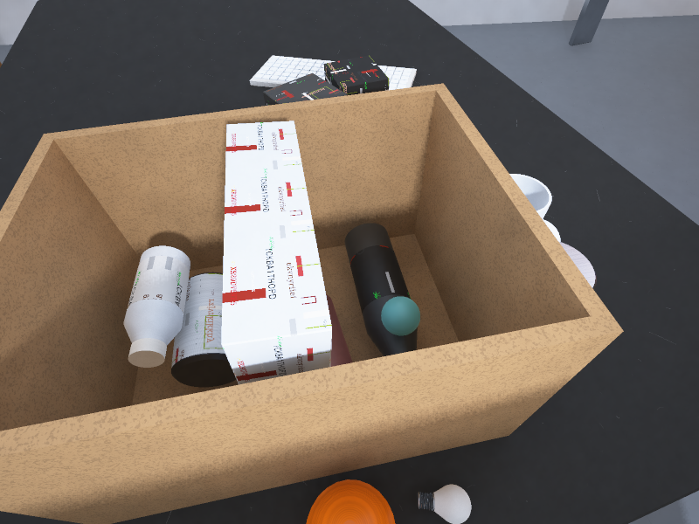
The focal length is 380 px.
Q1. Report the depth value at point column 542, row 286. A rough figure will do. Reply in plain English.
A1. Along the camera's viewing axis, point column 542, row 286 is 27 cm out.

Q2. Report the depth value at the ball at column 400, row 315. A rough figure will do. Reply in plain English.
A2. Along the camera's viewing axis, the ball at column 400, row 315 is 37 cm out.

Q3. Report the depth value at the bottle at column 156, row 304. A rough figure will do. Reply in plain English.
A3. Along the camera's viewing axis, the bottle at column 156, row 304 is 36 cm out.

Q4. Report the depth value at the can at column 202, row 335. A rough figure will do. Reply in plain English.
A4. Along the camera's viewing axis, the can at column 202, row 335 is 38 cm out.

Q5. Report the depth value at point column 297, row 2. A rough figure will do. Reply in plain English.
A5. Along the camera's viewing axis, point column 297, row 2 is 121 cm out.

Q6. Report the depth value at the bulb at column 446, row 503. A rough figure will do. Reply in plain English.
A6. Along the camera's viewing axis, the bulb at column 446, row 503 is 33 cm out.

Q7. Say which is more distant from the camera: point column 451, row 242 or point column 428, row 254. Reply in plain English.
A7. From the camera's viewpoint, the farther of point column 451, row 242 and point column 428, row 254 is point column 428, row 254.

